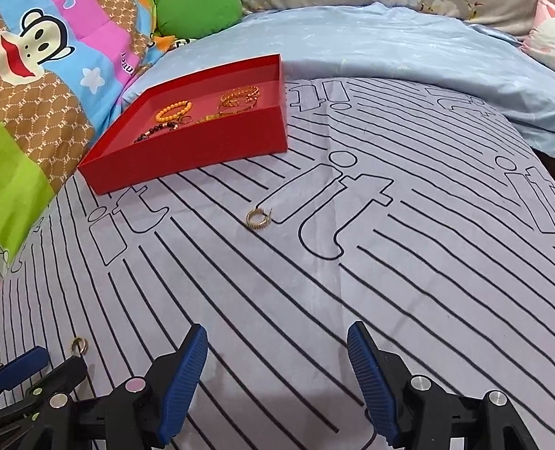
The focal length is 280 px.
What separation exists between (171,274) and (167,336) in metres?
0.05

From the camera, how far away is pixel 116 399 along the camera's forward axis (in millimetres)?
59

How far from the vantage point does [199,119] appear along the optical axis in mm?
372

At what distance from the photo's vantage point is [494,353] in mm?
112

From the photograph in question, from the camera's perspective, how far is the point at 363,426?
0.11 metres

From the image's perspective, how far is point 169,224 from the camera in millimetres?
230

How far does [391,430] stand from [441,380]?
8.3cm

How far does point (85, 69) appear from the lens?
398 mm

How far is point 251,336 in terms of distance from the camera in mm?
154

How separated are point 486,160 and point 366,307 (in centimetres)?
20.9

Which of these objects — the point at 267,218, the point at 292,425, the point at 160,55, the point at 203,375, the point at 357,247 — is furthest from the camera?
the point at 160,55

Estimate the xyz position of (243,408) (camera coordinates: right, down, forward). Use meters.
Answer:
(-0.018, 0.096, 0.125)

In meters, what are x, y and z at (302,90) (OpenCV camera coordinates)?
(0.036, -0.200, 0.379)

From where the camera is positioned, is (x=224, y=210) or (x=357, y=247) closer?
(x=357, y=247)

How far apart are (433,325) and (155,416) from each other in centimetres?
14.5

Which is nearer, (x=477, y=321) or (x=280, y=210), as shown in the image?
(x=477, y=321)

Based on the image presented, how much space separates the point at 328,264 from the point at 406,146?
0.16m

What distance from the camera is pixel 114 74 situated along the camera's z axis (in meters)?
0.47

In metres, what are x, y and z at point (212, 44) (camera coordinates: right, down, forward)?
(-0.178, -0.517, 0.660)

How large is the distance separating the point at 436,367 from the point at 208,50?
0.74 metres

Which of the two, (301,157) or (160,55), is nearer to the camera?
(301,157)

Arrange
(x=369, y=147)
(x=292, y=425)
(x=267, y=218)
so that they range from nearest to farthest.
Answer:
(x=292, y=425) < (x=267, y=218) < (x=369, y=147)

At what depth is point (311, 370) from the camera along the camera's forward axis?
13.3cm
